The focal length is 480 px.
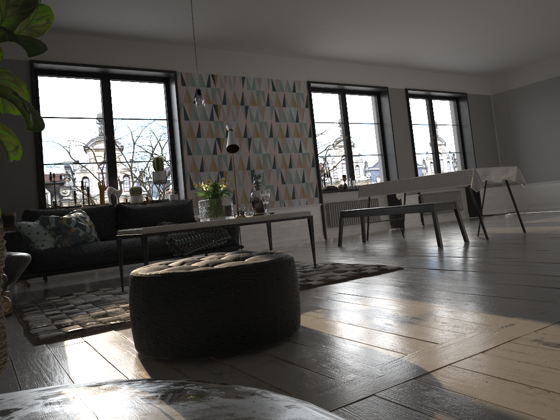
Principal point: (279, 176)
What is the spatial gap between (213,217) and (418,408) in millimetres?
2863

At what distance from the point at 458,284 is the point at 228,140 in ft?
12.2

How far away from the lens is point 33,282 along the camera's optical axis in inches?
217

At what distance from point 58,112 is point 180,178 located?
105ft

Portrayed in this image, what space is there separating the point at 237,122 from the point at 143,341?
5.53 m

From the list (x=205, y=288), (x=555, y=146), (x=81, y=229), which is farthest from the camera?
(x=555, y=146)

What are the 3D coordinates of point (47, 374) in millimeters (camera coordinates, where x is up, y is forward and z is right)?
(-746, 1823, -877)

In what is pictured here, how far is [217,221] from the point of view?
365 cm

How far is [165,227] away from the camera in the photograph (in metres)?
3.42

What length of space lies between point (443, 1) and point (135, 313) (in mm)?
5778

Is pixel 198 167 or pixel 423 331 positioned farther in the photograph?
pixel 198 167

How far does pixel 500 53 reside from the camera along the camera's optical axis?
29.0ft

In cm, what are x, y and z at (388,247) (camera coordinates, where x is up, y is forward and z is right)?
(-80, 551, 124)

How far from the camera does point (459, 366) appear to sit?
148 cm

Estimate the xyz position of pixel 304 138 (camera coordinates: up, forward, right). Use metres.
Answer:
(0.62, 7.84, 0.40)

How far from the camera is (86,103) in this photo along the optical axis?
36001mm

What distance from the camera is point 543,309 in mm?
2053

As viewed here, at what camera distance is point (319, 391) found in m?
1.38

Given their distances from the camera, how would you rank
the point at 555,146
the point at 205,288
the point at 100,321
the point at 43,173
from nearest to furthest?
the point at 205,288
the point at 100,321
the point at 43,173
the point at 555,146

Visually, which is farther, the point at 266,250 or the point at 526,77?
the point at 526,77

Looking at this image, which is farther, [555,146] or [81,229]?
[555,146]

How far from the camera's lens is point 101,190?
20.1 feet

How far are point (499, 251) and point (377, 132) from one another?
17.3 feet
